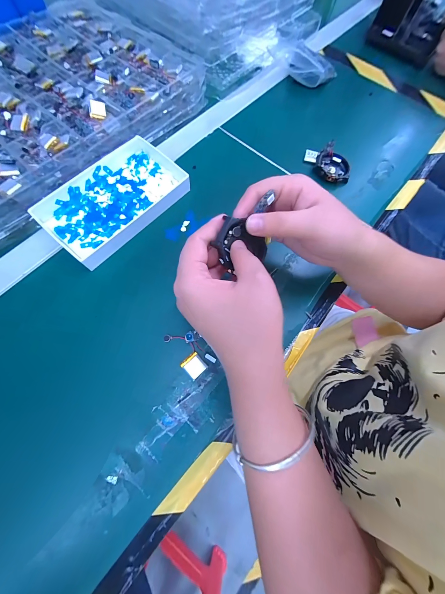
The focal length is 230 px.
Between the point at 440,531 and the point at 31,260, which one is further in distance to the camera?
the point at 31,260

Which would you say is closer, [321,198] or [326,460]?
[321,198]

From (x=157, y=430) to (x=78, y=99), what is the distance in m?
0.438

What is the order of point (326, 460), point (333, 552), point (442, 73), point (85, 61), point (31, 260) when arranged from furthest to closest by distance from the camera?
1. point (442, 73)
2. point (85, 61)
3. point (31, 260)
4. point (326, 460)
5. point (333, 552)

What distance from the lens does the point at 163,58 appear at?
35.1cm

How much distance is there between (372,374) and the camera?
0.264 metres

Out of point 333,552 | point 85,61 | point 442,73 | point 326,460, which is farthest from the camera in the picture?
point 442,73

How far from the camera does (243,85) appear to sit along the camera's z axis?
40.1 centimetres

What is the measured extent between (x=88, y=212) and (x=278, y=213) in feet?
0.834

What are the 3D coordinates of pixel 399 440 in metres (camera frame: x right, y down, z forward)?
(0.122, 0.098, 0.156)

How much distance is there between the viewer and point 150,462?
21.8cm

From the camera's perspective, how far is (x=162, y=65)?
359mm

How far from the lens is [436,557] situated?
116 mm

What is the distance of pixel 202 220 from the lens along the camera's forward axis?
0.309 metres

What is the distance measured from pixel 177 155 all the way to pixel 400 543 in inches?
17.74

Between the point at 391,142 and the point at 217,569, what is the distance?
1223mm

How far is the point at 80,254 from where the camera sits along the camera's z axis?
0.282 meters

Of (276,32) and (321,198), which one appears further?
(276,32)

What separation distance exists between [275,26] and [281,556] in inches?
28.78

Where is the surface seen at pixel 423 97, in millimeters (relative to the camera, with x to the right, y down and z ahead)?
(370, -366, 420)

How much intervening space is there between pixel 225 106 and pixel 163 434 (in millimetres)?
488

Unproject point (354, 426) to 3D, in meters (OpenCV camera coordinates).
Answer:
(0.111, 0.109, 0.192)

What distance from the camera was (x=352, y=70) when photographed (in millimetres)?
425
